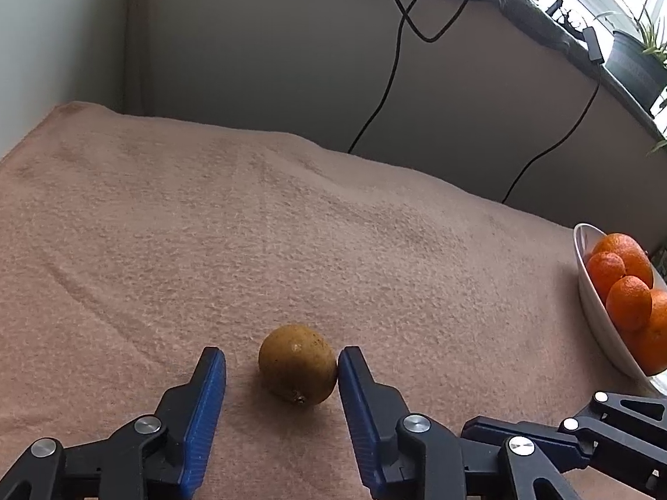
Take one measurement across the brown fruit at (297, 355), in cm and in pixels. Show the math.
True size ≈ 2.8 cm
Opposite edges: (297, 324), (297, 404)
Apparent size = 404 − 324 = 80 px
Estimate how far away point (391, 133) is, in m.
0.37
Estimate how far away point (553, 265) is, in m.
0.23
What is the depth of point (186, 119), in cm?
36.5
